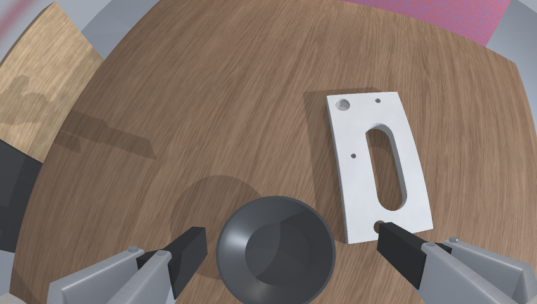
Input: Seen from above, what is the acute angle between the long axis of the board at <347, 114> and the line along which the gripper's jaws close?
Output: 88°
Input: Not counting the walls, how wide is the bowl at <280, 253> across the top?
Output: 10.8 cm
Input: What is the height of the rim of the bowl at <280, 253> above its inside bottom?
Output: 2.3 cm
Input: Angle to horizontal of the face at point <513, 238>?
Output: 0°
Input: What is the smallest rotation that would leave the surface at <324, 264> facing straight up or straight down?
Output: 49°
